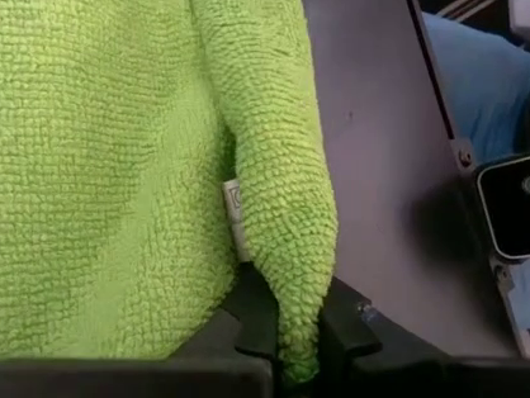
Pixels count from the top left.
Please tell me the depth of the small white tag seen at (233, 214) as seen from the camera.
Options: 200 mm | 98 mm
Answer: 98 mm
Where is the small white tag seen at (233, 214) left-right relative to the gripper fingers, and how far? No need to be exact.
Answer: 12 mm left
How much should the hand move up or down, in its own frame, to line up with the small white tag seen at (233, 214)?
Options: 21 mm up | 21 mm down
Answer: 21 mm up
